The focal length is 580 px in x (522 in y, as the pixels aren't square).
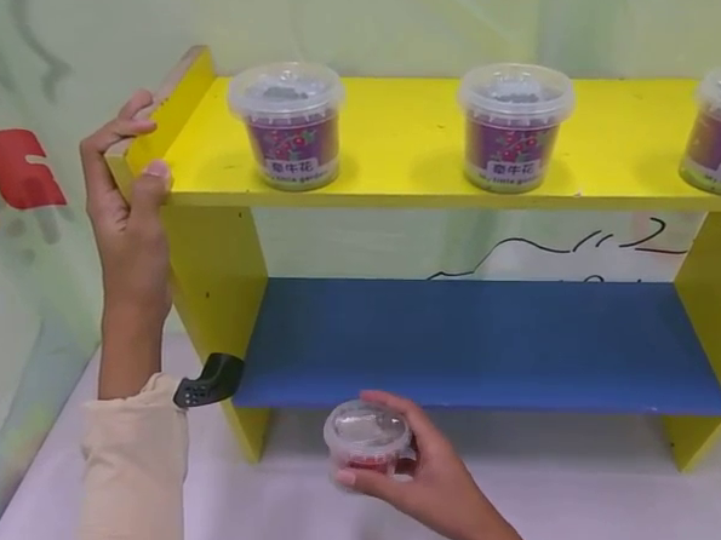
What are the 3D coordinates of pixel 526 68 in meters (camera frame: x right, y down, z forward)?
(0.099, -0.132, 0.353)

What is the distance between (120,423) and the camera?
14.61 inches

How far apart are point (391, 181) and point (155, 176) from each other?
0.150m

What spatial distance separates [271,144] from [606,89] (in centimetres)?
29.7

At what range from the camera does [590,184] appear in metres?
0.374

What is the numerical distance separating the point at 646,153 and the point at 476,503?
299mm

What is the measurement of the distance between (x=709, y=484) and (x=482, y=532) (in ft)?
1.235

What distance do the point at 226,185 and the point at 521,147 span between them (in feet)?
0.632

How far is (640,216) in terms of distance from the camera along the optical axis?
24.35 inches

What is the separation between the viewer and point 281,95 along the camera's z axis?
14.51 inches

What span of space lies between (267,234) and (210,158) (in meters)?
0.253

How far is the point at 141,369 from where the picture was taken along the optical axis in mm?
397

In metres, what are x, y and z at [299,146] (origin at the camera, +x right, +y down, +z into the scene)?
(-0.036, -0.080, 0.361)

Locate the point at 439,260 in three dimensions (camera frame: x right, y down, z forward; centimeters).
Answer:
(9.9, -1.3, 72.2)

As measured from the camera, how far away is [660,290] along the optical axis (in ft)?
2.187

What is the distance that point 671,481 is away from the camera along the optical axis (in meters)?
0.611

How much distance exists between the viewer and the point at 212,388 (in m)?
0.405

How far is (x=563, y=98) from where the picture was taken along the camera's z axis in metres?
0.342
